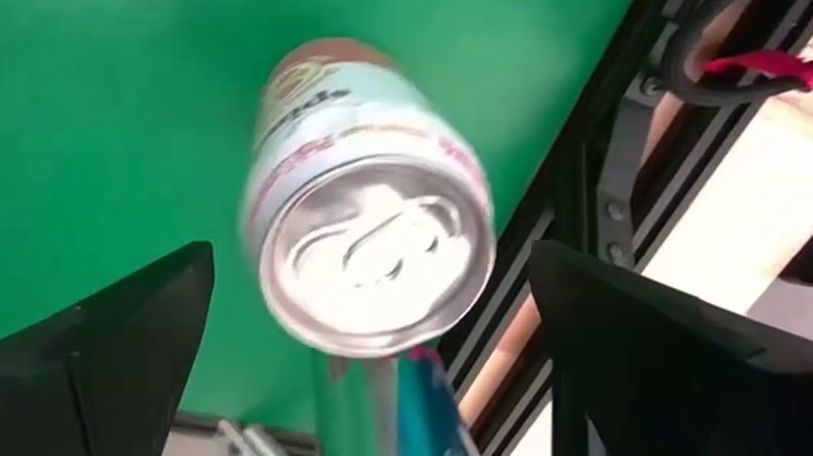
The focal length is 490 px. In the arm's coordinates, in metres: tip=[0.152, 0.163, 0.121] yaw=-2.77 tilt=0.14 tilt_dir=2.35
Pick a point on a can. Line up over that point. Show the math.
Can: pixel (371, 239)
Where the gripper would land: (377, 245)
Error right in the image ≈ -0.002 m
Error up in the image ≈ 0.001 m
Image right, in the arm's axes = (cos(yaw), sin(yaw)) = (cos(-2.77), sin(-2.77)) = (-0.932, -0.363)
Image up, in the arm's axes = (-sin(yaw), cos(yaw)) = (0.363, -0.932)
Move = error right × image right + error up × image up = -0.002 × (-0.932, -0.363) + 0.001 × (0.363, -0.932) = (0.002, 0.000) m
Target = tip + move = (0.152, 0.163) + (0.002, 0.000) = (0.154, 0.163) m
Distance to move = √(0.002² + 0.000²) = 0.002 m
Already lined up (within 0.02 m)? 0.002 < 0.02, so yes
